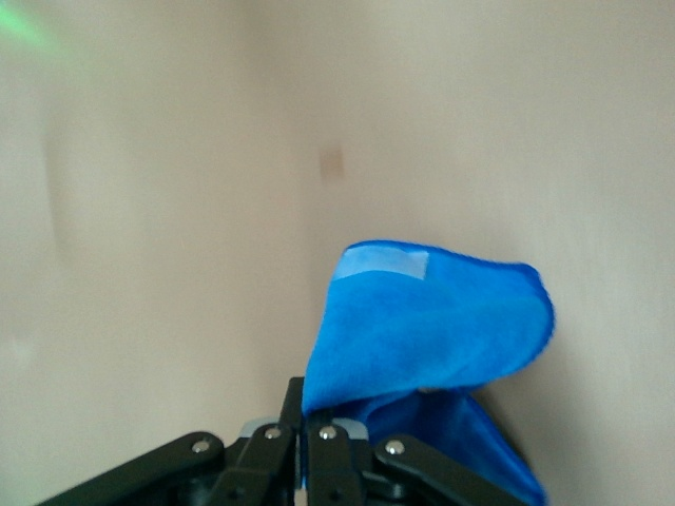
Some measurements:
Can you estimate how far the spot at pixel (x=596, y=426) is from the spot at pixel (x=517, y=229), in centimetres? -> The distance from the spot at pixel (x=517, y=229) to the spot at pixel (x=596, y=426) is 14 centimetres.
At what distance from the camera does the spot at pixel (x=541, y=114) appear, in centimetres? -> In this image, the depth of the spot at pixel (x=541, y=114) is roughly 30 centimetres.
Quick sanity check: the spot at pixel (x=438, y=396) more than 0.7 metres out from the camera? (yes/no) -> no
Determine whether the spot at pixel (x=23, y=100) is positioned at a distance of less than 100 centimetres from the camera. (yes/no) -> yes
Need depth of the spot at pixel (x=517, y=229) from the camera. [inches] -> Relative to the camera, the spot at pixel (x=517, y=229) sits at a depth of 12 inches.
